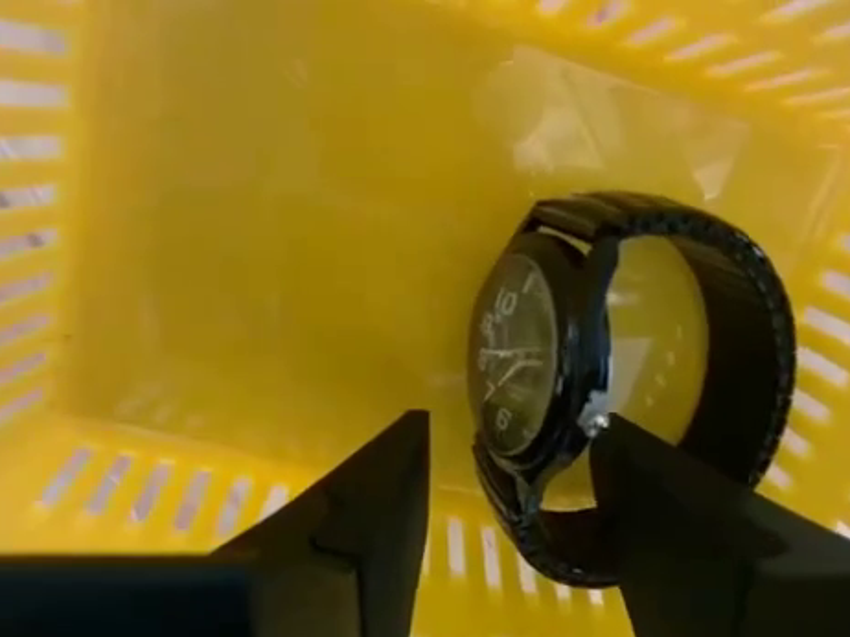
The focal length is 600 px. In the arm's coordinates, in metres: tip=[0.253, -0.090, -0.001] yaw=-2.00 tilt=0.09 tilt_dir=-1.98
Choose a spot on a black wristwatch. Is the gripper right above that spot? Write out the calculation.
Black wristwatch: pixel (551, 376)
Going straight down, the gripper lands at: (514, 436)
Error right in the image ≈ 0.000 m
Error up in the image ≈ 0.021 m
Image right, in the arm's axes = (cos(yaw), sin(yaw)) = (cos(-2.00), sin(-2.00)) = (-0.416, -0.909)
Image up, in the arm's axes = (-sin(yaw), cos(yaw)) = (0.909, -0.416)
Move = error right × image right + error up × image up = 0.000 × (-0.416, -0.909) + 0.021 × (0.909, -0.416) = (0.019, -0.009) m
Goal = tip + move = (0.253, -0.090) + (0.019, -0.009) = (0.272, -0.099) m
Length of the move = √(0.019² + (-0.009)²) = 0.021 m
Lined up (within 0.02 m)? 0.021 ≥ 0.02, so no
